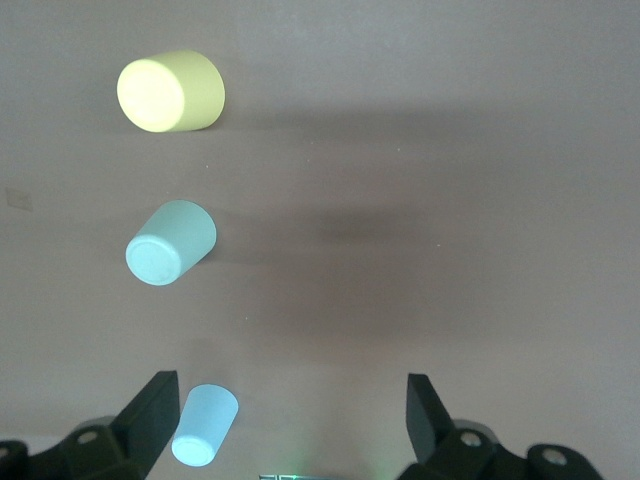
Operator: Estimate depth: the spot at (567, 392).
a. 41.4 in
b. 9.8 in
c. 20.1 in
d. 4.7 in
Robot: c. 20.1 in
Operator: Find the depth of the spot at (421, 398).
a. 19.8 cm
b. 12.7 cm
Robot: b. 12.7 cm
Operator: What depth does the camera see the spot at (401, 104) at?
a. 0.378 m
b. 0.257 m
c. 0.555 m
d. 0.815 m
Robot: a. 0.378 m
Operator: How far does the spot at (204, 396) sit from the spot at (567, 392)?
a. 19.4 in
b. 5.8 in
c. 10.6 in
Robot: a. 19.4 in
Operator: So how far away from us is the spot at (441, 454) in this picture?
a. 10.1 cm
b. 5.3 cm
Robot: a. 10.1 cm
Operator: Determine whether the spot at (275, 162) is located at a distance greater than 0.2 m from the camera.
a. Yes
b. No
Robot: a. Yes
